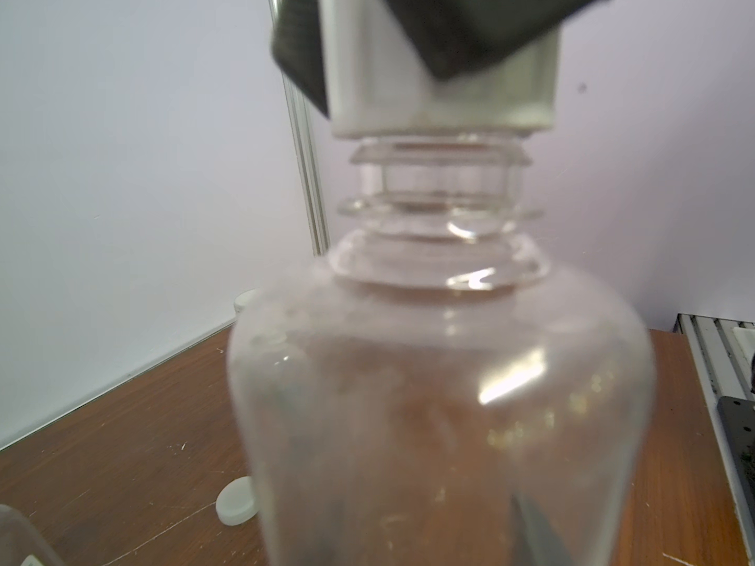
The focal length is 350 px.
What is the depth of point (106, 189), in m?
0.463
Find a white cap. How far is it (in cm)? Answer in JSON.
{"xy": [234, 503], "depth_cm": 31.7}
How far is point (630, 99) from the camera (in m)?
0.457
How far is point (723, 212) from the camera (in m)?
0.461
